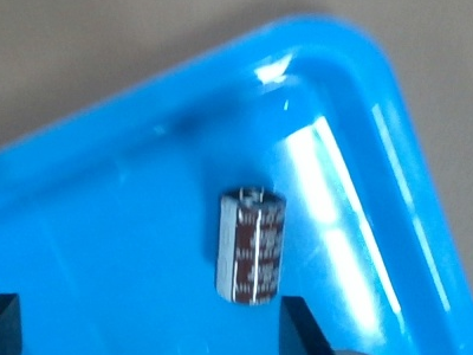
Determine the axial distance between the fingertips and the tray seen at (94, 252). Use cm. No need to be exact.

7

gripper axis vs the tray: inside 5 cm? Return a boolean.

true

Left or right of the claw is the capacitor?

right

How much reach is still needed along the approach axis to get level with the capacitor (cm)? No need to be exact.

3

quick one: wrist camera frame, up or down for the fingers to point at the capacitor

up

